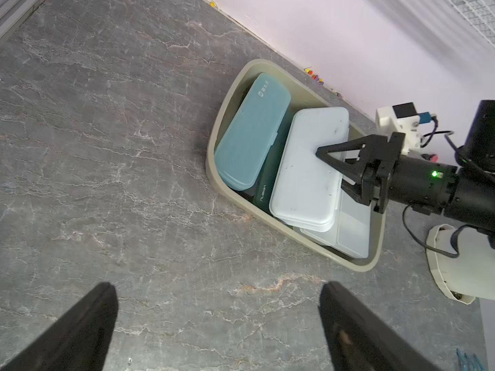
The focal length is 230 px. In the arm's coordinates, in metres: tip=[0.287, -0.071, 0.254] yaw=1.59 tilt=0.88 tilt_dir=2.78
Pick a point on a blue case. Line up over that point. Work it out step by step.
Blue case: at (246, 141)
Spot straight below the gripper: (139, 263)
Error right in the image ≈ 0.140 m
Error up in the image ≈ 0.167 m
Image right, in the arm's axes = (cos(yaw), sin(yaw)) = (cos(1.59), sin(1.59)) = (-0.019, 1.000)
Image up, in the arm's axes = (-sin(yaw), cos(yaw)) = (-1.000, -0.019)
Move = error right · image right + error up · image up = 0.140 · (-0.019, 1.000) + 0.167 · (-1.000, -0.019) = (-0.170, 0.137) m
Goal = tip + move = (0.287, -0.071) + (-0.170, 0.137) = (0.117, 0.066) m
Distance to move = √((-0.170)² + 0.137²) = 0.218 m
Lined up to begin with (within 0.02 m)? 0.218 ≥ 0.02, so no
